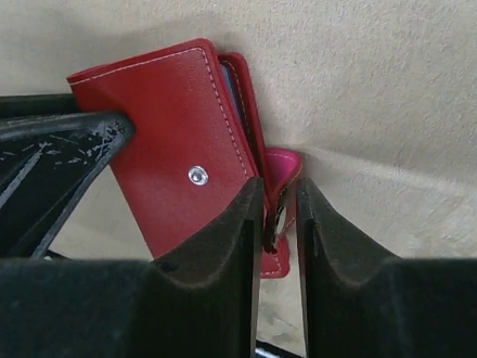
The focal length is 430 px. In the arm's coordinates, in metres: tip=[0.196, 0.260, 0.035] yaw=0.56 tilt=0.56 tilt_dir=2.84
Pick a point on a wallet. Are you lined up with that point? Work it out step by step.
Wallet: pixel (196, 148)
Going straight down, the gripper lands at: (303, 152)
Error right in the picture: about -0.038 m
Error up in the picture: about 0.004 m
Picture right, in the arm's axes = (cos(yaw), sin(yaw)) = (cos(0.56), sin(0.56)) = (0.847, 0.531)
Picture up, in the arm's axes = (-sin(yaw), cos(yaw)) = (-0.531, 0.847)
Move = error right * picture right + error up * picture up = -0.038 * (0.847, 0.531) + 0.004 * (-0.531, 0.847) = (-0.034, -0.017) m
New position = tip + move = (0.196, 0.260) + (-0.034, -0.017) = (0.162, 0.243) m
Length of the move = sqrt((-0.034)^2 + (-0.017)^2) = 0.038 m
Lined up (within 0.02 m)? 0.038 >= 0.02, so no
